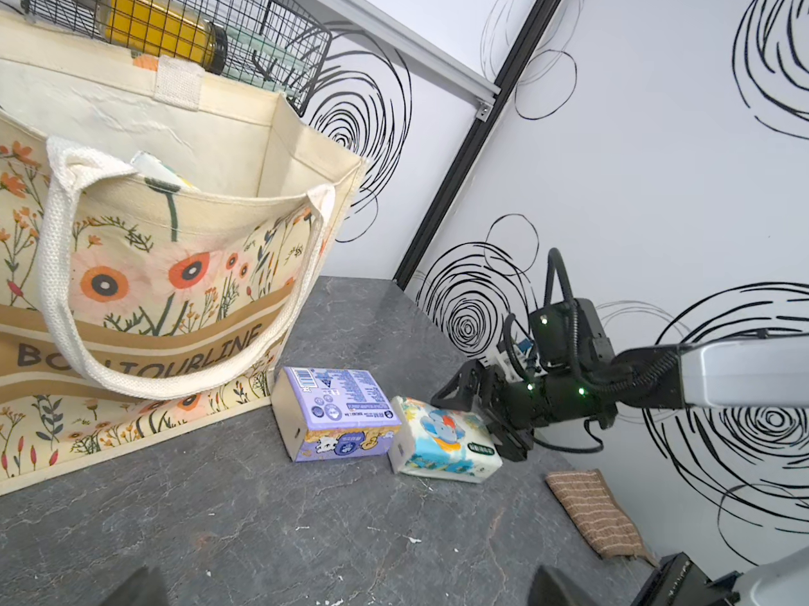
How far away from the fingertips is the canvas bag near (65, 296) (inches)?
My estimate: 8.2 inches.
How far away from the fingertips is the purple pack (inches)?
My estimate: 15.9 inches.
